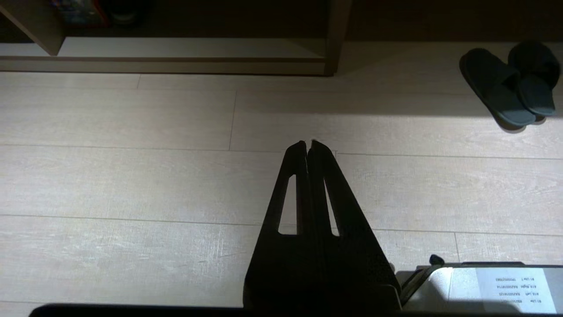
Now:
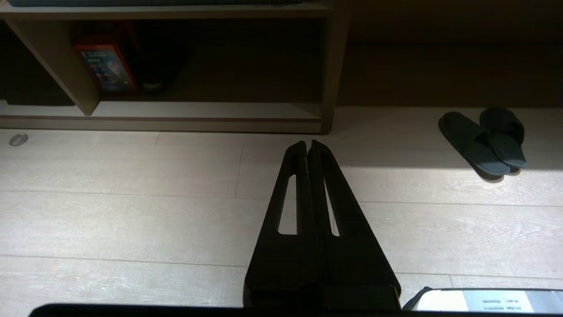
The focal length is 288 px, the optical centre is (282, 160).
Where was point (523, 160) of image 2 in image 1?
[552, 108]
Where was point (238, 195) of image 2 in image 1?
[233, 148]
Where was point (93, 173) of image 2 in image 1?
[72, 124]
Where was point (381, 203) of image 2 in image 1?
[388, 156]
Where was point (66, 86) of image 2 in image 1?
[16, 18]
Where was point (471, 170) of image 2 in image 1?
[491, 118]
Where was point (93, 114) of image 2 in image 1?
[59, 54]
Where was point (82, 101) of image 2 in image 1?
[43, 38]
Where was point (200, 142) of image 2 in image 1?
[188, 86]
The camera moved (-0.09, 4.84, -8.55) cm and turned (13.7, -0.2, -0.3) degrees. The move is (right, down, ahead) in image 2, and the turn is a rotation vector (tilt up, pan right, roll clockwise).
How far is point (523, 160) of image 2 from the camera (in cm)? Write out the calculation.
In image 1: (552, 108)
Lens distortion: small
Without the rotation = (552, 108) rotated by (-13.7, 0.2, 0.3) degrees = (550, 179)
Shift in x = 550 - 523 = 27 px
Pixels from centre = 550 - 282 = 268 px
Depth = (focal length * move right - pixels from centre * move ahead) / shift = (288 * (-0.09) - 268 * (-8.55)) / 27 = (-25.92 - (-2291.4)) / 27 = 2265.48 / 27 = 83.9 cm
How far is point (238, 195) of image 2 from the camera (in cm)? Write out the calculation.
In image 1: (233, 148)
Lens distortion: small
Without the rotation = (233, 148) rotated by (-13.7, 0.2, 0.3) degrees = (233, 217)
Shift in y = 217 - 195 = 22 px
Pixels from centre = 217 - 160 = 57 px
Depth = (focal length * move down - pixels from centre * move ahead) / shift = (288 * 4.84 - 57 * (-8.55)) / 22 = (1393.92 - (-487.35)) / 22 = 1881.27 / 22 = 85.5 cm
